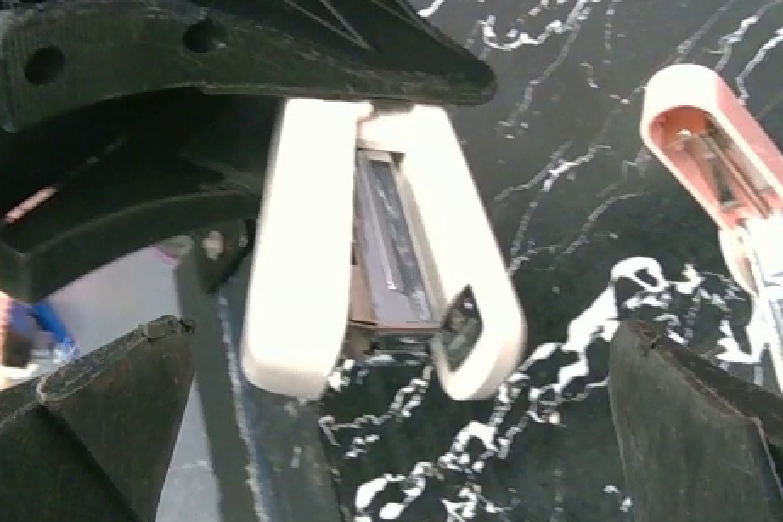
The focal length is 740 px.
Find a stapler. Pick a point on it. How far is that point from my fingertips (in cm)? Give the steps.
Where the fingertips would meet: pixel (395, 333), depth ≈ 14.9 cm
Stapler: pixel (381, 272), depth ≈ 15.9 cm
Ahead = object depth - fingertip depth = 15.9 - 14.9 = 1.0 cm
Right of the fingertips ≈ -0.4 cm
Down from the fingertips ≈ -1.2 cm
Straight-line distance = √(ahead² + right² + down²) = √(1.0² + (-0.4)² + (-1.2)²) = 1.6 cm
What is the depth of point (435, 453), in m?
0.339
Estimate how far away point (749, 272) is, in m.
0.236
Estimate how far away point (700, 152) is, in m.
0.205
